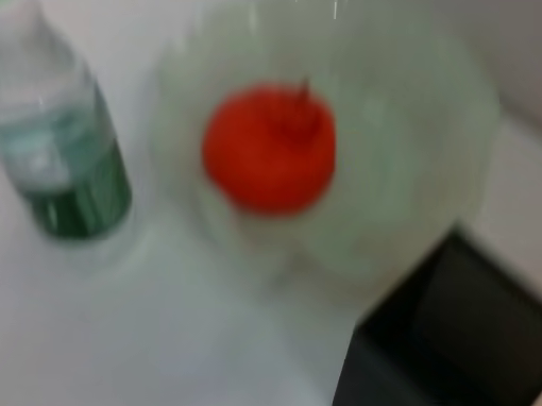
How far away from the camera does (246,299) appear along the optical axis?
1.308 ft

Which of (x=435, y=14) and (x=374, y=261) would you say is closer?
(x=374, y=261)

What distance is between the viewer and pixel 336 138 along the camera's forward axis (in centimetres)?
46.4

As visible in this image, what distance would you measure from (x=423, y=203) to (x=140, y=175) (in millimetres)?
194

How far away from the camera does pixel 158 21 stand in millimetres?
534

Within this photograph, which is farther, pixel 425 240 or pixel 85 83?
pixel 425 240

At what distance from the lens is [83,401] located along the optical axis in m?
0.363

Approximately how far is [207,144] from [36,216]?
109mm

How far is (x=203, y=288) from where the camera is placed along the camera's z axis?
40.2 centimetres

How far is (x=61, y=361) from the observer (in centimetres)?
37.6

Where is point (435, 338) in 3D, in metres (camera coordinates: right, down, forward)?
(0.093, 0.077, 0.360)

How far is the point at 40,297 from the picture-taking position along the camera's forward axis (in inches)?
15.71

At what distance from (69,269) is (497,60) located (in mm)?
322

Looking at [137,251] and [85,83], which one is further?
[137,251]

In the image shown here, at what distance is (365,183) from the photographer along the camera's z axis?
1.457 feet

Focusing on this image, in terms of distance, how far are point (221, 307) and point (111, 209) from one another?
88mm

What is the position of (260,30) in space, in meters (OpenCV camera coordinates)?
(-0.007, -0.119, 0.450)

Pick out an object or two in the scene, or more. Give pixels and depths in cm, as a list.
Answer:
- bottle (50, 149): 32.1 cm
